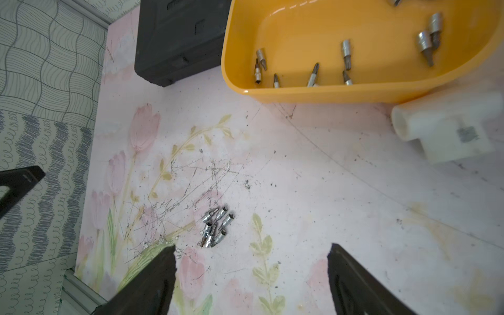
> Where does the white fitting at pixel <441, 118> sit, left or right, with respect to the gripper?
right
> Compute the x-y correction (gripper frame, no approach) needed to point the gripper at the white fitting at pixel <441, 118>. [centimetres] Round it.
right: 16 cm, up: 5 cm
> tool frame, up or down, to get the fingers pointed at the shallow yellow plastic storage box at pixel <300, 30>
up
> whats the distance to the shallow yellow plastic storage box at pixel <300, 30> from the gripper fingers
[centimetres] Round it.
around 27 cm
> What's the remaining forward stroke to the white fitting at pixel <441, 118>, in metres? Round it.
around 0.08 m
